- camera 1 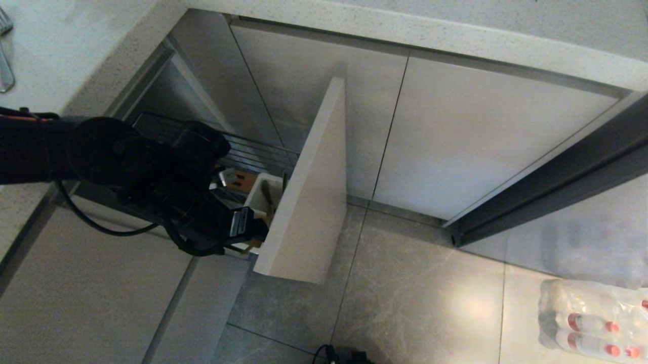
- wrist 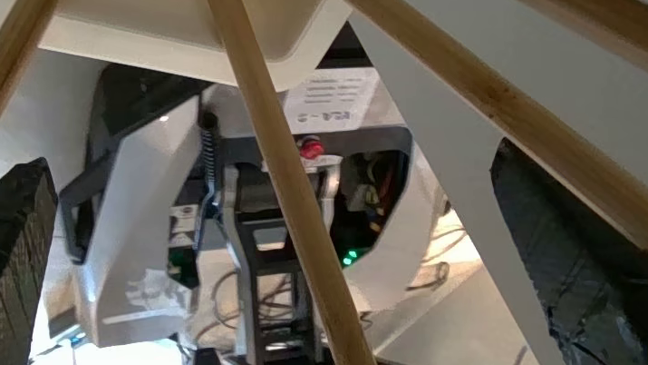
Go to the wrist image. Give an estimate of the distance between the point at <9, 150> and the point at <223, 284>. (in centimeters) 41.0
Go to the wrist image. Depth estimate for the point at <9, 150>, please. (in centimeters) 86.3
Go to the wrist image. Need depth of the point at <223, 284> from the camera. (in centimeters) 98.1
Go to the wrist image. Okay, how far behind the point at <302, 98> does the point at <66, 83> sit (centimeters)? 16.3
